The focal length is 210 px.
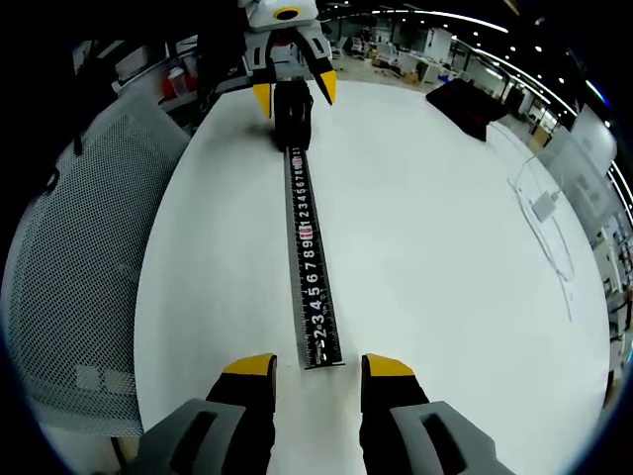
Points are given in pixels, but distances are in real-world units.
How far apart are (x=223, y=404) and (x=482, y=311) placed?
0.714 feet

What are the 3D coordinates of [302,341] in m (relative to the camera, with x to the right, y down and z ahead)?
(-0.012, 0.066, 0.141)

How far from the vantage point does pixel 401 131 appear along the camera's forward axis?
11.45 inches

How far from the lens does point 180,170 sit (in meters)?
0.23

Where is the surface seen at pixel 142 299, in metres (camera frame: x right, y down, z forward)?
(-0.169, 0.047, 0.145)

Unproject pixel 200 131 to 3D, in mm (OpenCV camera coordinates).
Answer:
(-215, -217, 290)

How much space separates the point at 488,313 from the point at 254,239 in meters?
0.24

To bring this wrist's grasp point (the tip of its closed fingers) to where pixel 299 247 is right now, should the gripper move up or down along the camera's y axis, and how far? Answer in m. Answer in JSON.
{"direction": "up", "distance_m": 0.064}

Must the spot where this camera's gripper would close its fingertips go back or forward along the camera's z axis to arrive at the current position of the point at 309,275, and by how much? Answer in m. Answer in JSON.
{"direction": "forward", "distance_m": 0.027}

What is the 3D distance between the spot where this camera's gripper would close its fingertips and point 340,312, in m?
0.03

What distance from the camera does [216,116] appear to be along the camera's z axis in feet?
1.04

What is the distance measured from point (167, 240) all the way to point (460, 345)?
0.30 metres

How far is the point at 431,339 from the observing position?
0.468 ft

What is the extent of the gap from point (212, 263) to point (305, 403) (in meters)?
0.14

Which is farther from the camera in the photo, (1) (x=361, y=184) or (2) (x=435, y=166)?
(2) (x=435, y=166)

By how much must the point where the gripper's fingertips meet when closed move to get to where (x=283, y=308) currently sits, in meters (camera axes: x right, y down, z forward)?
(-0.031, -0.018, 0.028)

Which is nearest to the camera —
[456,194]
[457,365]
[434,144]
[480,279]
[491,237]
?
[457,365]

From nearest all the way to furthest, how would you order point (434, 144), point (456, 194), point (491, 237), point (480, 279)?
1. point (480, 279)
2. point (491, 237)
3. point (456, 194)
4. point (434, 144)

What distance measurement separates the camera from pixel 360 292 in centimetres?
16.1

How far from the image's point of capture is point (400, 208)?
0.20 metres

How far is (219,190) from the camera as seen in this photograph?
8.29 inches

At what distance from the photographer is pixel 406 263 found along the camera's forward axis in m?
0.17

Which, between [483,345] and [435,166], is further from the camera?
[435,166]

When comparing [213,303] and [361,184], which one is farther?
[361,184]

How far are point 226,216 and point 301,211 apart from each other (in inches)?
3.05

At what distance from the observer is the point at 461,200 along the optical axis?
0.724ft

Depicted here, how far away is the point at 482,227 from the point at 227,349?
29.9cm
